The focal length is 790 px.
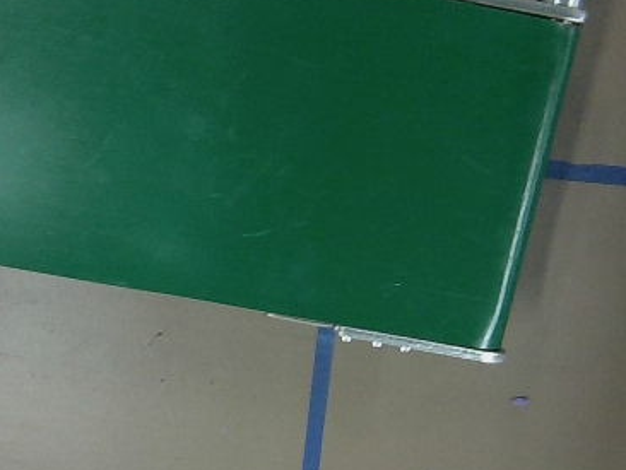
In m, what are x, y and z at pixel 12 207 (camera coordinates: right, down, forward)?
(-0.134, -0.012, 0.350)

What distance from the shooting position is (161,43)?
0.343 meters

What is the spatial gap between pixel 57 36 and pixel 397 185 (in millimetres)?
161

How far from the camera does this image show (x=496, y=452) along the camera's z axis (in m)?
0.455

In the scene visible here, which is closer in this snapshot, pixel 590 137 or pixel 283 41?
pixel 283 41

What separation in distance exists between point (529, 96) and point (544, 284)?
0.128 metres

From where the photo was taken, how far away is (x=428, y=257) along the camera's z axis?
0.361 metres

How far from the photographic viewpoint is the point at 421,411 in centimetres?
44.9

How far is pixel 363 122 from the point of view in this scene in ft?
1.152

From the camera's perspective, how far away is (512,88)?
0.350 meters

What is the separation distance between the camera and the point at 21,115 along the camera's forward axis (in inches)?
13.60

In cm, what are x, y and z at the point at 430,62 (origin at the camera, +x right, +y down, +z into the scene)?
(5.0, -7.4, 34.8)

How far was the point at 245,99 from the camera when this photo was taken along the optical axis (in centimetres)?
34.8

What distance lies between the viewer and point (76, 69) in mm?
343

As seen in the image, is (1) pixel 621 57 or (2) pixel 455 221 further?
(1) pixel 621 57

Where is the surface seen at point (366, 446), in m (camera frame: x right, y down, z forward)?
(0.031, 0.122, 0.451)

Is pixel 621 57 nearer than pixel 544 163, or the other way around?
pixel 544 163

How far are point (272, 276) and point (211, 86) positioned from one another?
3.47 inches

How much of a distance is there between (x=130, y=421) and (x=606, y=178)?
0.964 ft

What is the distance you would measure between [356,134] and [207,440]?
0.670ft
